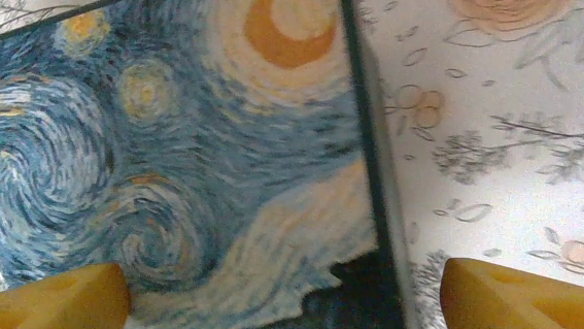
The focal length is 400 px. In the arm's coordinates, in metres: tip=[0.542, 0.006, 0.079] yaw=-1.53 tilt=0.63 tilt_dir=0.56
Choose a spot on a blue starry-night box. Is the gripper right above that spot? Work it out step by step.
Blue starry-night box: pixel (182, 130)
Spot straight below the gripper: (283, 281)
Gap right in the image ≈ -0.017 m
Gap up in the image ≈ 0.035 m
Image right, in the arm's axes = (cos(yaw), sin(yaw)) = (cos(-1.53), sin(-1.53)) = (0.041, -0.999)
Image up, in the arm's axes = (-sin(yaw), cos(yaw)) = (0.999, 0.041)
Move = gap right * image right + gap up * image up = -0.017 * (0.041, -0.999) + 0.035 * (0.999, 0.041) = (0.034, 0.018) m
New position = tip + move = (0.542, 0.006) + (0.034, 0.018) = (0.576, 0.024) m
Distance to move = sqrt(0.034^2 + 0.018^2) = 0.038 m
Lined up (within 0.02 m)? 0.038 >= 0.02, so no
